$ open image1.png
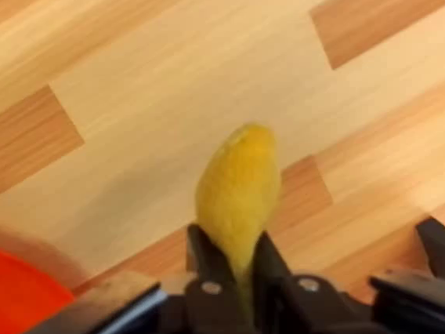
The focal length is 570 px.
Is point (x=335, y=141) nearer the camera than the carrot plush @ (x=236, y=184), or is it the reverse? the carrot plush @ (x=236, y=184)
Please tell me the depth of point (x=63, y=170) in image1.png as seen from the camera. approx. 25 cm
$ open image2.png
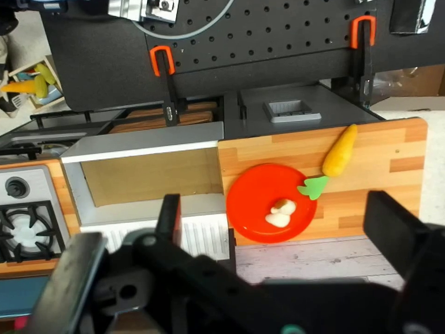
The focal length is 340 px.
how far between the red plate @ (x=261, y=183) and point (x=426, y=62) approx. 35 cm
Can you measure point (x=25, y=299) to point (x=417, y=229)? approx. 81 cm
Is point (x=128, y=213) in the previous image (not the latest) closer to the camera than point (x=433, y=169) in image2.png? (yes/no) yes
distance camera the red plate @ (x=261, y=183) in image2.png approx. 70 cm
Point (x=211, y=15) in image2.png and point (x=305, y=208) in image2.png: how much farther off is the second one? approx. 25 cm
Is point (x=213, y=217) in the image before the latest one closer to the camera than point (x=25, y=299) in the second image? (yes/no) yes
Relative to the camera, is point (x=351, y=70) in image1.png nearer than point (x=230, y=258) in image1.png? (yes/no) no
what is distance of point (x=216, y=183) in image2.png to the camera approx. 81 cm
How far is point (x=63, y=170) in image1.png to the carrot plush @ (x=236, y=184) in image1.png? approx. 11 cm
